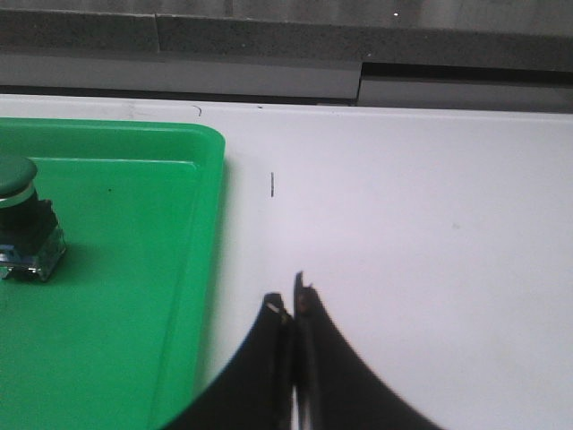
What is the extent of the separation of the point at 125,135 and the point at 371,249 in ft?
0.772

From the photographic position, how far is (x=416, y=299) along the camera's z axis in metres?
0.293

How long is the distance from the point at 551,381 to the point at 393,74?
0.365 m

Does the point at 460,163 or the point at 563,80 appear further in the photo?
the point at 563,80

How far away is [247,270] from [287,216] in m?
0.069

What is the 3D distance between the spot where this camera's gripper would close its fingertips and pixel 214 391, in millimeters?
48

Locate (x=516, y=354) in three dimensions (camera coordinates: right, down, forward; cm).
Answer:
(13.8, 8.9, 26.4)

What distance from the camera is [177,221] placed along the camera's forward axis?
13.42 inches

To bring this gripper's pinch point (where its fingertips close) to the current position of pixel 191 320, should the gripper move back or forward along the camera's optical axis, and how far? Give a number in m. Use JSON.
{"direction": "forward", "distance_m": 0.118}

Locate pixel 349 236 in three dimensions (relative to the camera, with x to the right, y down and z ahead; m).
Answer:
(0.051, 0.025, 0.340)

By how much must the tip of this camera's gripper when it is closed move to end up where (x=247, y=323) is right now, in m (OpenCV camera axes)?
(-0.025, 0.041, 0.153)

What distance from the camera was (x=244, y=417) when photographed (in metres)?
0.063

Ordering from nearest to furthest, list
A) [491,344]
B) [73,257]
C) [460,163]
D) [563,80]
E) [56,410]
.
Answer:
[56,410], [491,344], [73,257], [460,163], [563,80]

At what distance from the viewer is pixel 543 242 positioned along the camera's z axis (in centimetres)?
34.6

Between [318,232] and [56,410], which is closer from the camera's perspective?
[56,410]

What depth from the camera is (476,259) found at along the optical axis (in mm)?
326

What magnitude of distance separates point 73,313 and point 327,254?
16.9 cm

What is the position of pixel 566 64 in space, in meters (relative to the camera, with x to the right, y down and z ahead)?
(0.317, -0.157, 0.499)

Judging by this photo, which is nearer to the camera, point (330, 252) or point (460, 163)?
point (330, 252)

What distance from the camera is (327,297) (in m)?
0.290

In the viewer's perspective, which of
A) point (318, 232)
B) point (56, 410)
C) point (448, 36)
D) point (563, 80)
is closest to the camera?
point (56, 410)

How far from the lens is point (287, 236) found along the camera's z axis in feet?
1.104

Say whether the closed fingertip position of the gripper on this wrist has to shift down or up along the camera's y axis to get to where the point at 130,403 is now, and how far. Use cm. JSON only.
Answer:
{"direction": "down", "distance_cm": 6.9}

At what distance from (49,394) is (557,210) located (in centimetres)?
39.6

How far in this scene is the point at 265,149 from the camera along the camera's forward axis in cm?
44.0

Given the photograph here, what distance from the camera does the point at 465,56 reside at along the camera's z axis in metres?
0.491

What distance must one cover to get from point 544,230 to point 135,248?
1.042ft
